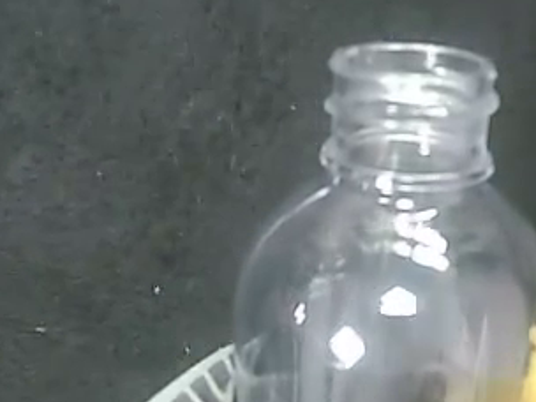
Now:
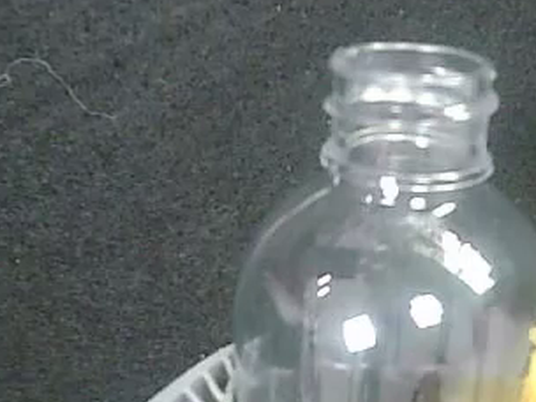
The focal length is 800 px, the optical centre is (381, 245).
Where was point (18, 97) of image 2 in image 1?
out of view
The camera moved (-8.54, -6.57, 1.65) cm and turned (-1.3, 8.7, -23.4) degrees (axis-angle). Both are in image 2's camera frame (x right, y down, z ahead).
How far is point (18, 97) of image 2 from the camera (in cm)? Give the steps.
Same point in image 1: out of view, so can't triangulate
Estimated depth ≈ 14.6 cm
